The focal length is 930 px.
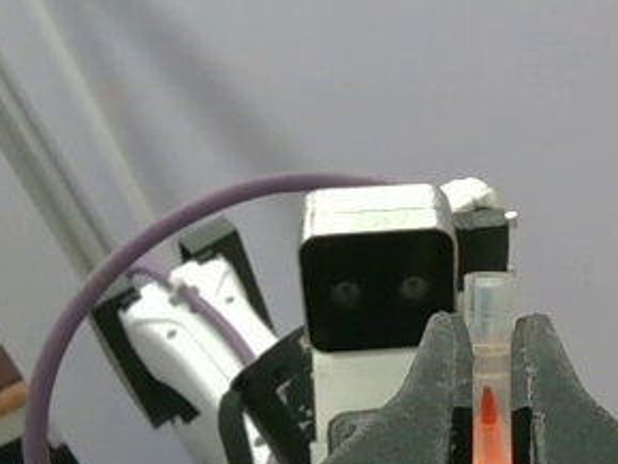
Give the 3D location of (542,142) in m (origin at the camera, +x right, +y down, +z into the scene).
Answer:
(0.198, -0.076, 0.764)

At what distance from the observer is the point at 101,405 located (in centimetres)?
113.5

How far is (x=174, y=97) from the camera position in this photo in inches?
36.25

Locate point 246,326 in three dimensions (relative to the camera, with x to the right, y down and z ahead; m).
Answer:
(-0.029, 0.049, 0.497)

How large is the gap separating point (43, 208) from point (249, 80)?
0.213 meters

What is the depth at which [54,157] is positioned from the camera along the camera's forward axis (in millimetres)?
881

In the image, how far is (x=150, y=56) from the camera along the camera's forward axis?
918 mm

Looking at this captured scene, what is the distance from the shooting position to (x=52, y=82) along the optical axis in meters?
0.978

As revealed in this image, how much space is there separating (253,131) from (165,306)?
0.407 meters

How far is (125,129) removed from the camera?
0.960 m

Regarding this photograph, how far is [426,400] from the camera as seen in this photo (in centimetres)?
10.2

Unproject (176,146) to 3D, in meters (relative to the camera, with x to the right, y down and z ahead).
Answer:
(-0.122, -0.083, 0.939)

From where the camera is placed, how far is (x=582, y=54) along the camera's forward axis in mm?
727

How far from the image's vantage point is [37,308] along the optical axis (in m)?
1.165
